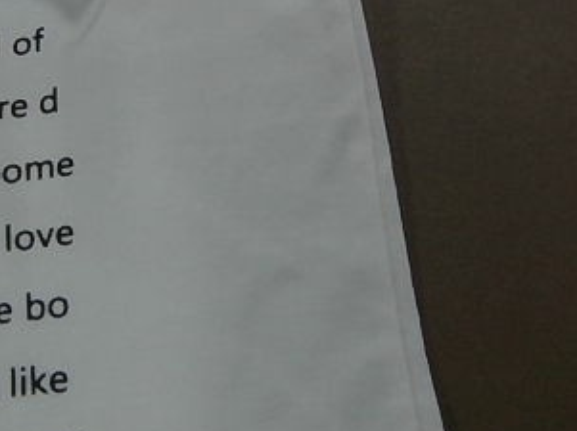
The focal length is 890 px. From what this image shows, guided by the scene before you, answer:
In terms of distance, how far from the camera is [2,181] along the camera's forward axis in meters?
0.286

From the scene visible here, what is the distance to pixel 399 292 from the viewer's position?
270 millimetres

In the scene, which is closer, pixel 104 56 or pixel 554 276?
pixel 554 276

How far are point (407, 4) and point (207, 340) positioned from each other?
0.124 m

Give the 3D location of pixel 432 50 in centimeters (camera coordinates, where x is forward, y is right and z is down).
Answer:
(28.3, 4.5, -5.2)

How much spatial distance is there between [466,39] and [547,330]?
0.091 meters

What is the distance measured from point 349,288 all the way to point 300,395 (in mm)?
34

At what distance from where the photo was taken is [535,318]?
0.875ft

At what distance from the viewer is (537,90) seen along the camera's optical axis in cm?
27.8

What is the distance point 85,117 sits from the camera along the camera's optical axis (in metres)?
0.287

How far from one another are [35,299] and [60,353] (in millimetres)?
19

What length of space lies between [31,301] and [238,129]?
85mm

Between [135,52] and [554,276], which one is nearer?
[554,276]

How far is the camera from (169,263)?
27.7 cm

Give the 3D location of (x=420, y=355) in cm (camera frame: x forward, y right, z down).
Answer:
(26.7, 3.8, 4.0)

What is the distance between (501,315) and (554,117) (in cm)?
6.2

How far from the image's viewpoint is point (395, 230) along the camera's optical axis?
0.897 ft

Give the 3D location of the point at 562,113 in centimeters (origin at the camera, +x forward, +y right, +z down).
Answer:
(27.6, 8.2, -3.1)

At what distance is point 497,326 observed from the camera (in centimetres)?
26.7

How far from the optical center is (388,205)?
10.82 inches
